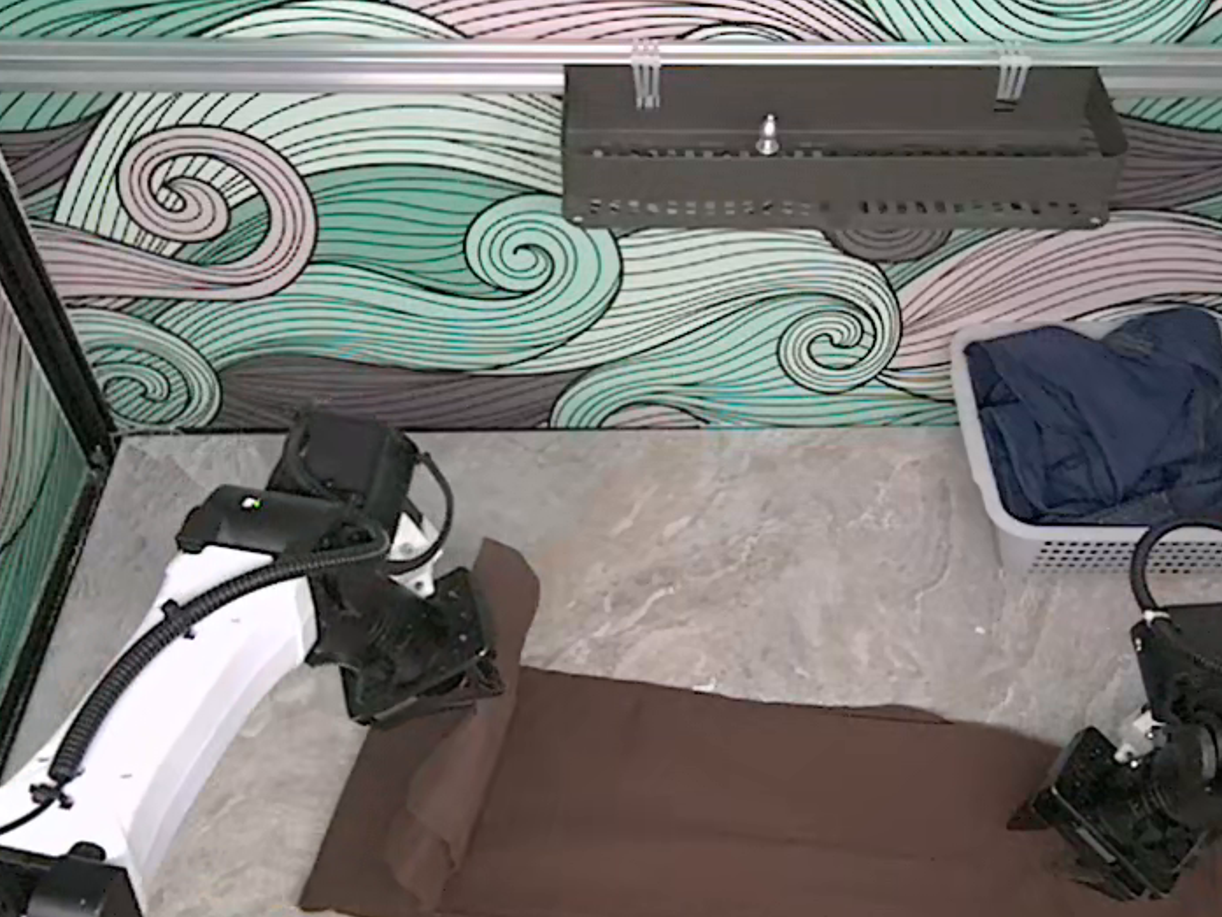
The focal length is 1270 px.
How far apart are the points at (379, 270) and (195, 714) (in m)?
0.72
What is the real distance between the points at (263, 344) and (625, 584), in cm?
41.3
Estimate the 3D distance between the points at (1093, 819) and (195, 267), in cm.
88.3
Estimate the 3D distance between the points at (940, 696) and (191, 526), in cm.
66.1
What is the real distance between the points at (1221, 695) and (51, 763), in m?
0.58
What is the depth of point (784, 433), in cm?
126.5
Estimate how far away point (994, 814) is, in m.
0.96
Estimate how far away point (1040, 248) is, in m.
1.15
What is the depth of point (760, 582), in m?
1.14
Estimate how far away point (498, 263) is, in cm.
115.9
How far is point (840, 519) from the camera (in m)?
1.18
